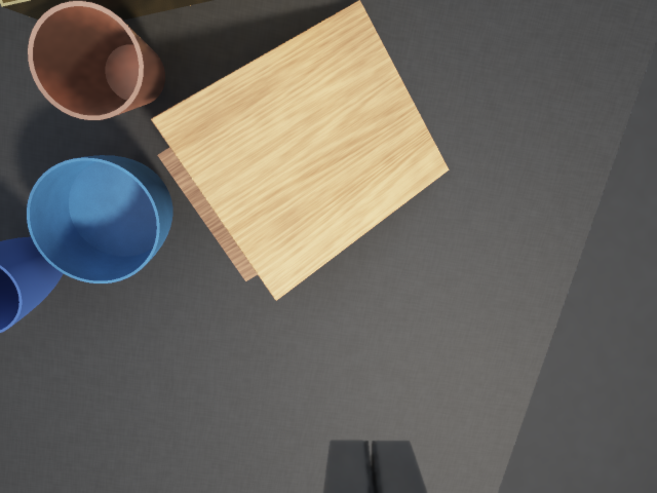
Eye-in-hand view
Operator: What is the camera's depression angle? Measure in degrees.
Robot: 74
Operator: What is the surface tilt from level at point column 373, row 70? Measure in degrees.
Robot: 22
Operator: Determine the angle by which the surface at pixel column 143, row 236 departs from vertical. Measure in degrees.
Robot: 90
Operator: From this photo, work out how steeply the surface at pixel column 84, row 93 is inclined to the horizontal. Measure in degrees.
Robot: 83
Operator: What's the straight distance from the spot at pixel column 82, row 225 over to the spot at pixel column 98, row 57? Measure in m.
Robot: 0.147
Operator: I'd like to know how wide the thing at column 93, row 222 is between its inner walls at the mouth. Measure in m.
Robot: 0.097
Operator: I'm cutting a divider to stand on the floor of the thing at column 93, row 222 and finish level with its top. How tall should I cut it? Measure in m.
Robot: 0.057
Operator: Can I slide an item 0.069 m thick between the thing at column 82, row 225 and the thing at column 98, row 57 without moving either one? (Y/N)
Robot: N
